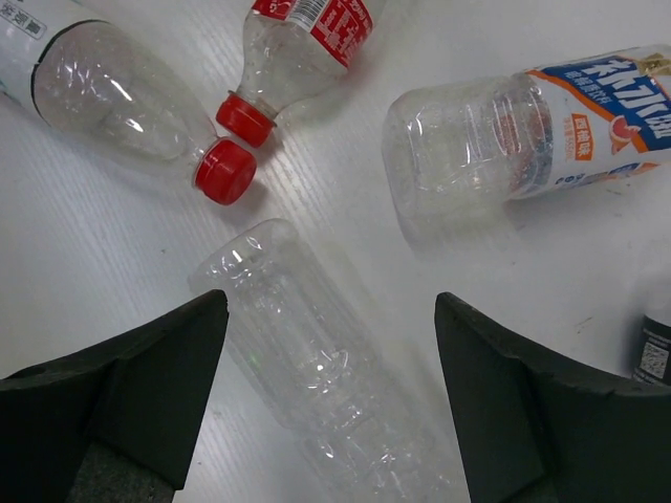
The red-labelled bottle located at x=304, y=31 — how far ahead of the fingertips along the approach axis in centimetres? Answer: 13.9 cm
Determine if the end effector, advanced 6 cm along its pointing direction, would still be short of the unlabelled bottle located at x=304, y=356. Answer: nope
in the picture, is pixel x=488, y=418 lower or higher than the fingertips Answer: lower
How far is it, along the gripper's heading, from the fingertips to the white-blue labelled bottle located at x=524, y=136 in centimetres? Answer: 8.6 cm
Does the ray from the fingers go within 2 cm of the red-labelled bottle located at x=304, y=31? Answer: nope
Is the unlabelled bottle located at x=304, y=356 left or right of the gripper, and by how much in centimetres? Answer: left by 1.8 cm
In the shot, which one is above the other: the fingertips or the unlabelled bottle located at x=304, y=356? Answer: the fingertips
